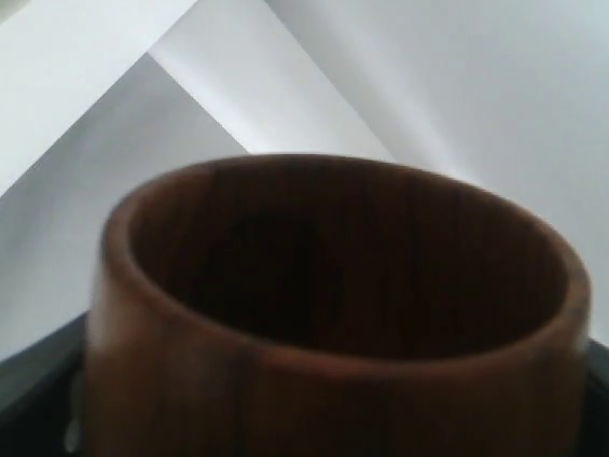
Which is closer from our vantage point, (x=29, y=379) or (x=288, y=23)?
(x=29, y=379)

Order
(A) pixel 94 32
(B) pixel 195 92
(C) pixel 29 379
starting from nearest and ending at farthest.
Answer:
(C) pixel 29 379, (A) pixel 94 32, (B) pixel 195 92

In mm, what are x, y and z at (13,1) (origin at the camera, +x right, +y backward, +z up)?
(-73, -133, 57)

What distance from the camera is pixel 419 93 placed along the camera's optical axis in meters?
0.362

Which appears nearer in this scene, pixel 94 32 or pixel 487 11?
pixel 94 32

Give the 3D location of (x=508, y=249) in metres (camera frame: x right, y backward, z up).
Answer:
(0.039, -0.103, -0.004)

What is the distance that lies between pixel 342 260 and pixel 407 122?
0.262m

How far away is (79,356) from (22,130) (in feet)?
0.871

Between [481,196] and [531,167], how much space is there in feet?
0.934

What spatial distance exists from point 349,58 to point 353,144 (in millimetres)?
61

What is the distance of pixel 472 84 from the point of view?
0.362 metres

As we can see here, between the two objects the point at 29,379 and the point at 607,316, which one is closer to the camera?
the point at 29,379

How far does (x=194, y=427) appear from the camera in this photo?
0.063m

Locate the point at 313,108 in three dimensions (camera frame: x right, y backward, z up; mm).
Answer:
(6, -352, 80)

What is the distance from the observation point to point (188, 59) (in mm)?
346

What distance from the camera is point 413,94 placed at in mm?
362

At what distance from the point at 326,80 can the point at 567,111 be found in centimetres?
17.0

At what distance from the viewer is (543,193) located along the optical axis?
14.33 inches

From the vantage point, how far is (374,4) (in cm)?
36.2

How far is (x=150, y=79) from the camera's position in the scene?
40.0cm

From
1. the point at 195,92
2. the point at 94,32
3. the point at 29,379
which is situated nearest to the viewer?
the point at 29,379

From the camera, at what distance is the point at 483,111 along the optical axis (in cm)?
36.3

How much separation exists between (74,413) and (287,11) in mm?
331
